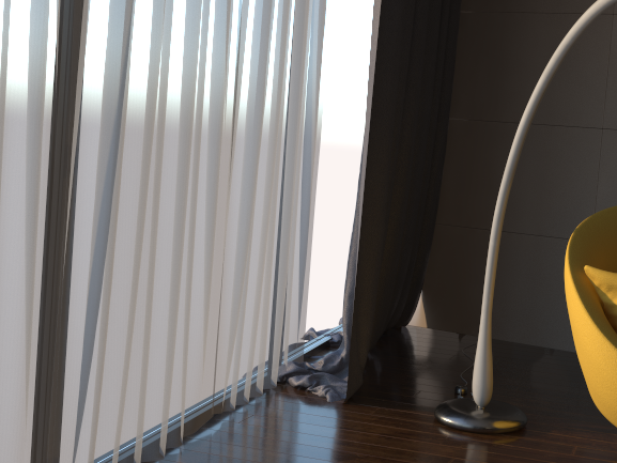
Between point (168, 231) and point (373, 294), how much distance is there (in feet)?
4.64

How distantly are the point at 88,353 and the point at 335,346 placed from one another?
2.75m

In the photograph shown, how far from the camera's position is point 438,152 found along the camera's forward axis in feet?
18.9

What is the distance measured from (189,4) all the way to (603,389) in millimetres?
2016

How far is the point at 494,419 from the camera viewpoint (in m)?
3.87

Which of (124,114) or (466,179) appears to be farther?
(466,179)

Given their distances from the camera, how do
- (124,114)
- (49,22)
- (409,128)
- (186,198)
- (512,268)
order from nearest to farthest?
(49,22), (124,114), (186,198), (409,128), (512,268)

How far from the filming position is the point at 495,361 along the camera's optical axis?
527 cm

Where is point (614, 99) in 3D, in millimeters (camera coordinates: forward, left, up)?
(5477, -1838, 798)

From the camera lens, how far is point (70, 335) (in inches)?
111

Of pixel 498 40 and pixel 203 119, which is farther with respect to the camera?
pixel 498 40

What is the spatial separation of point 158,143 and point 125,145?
16 centimetres

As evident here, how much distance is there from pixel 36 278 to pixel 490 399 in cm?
211

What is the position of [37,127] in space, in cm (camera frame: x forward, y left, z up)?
(248, 66, 26)

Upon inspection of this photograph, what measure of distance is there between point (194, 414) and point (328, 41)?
7.27 feet

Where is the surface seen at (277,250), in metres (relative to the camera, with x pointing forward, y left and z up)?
(4.35, 0.13, -0.09)

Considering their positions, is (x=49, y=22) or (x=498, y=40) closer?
(x=49, y=22)

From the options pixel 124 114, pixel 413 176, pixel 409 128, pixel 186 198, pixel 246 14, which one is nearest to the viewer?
pixel 124 114

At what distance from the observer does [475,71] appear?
596cm

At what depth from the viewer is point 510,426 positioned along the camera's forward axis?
12.7 feet

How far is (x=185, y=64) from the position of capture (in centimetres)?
326

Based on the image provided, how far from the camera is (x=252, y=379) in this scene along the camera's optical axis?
13.9 feet

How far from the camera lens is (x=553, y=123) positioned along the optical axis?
5.69 metres
